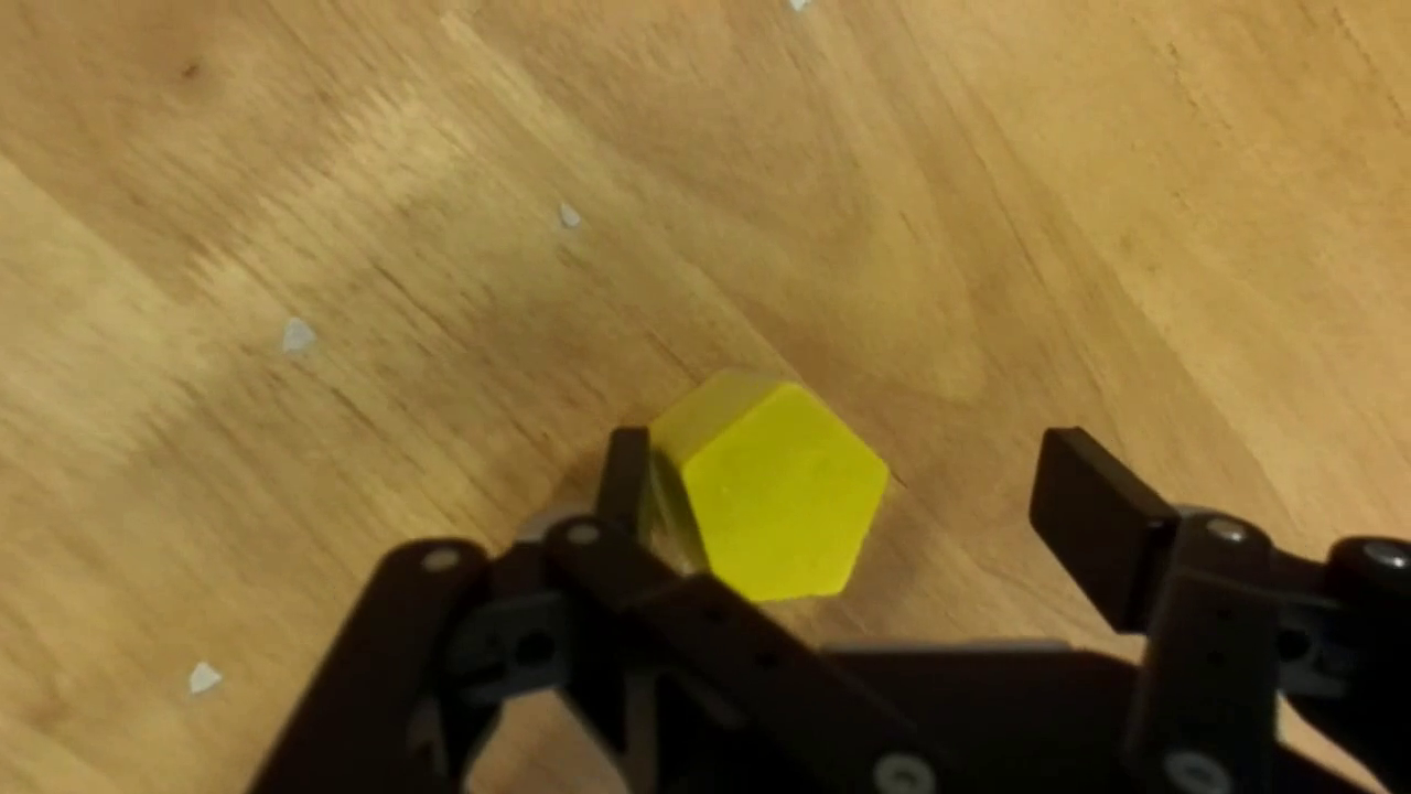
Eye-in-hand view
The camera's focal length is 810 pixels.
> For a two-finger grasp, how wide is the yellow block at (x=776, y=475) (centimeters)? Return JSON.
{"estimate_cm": 5.0}
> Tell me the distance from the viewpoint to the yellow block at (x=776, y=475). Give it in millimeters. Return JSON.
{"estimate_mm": 151}
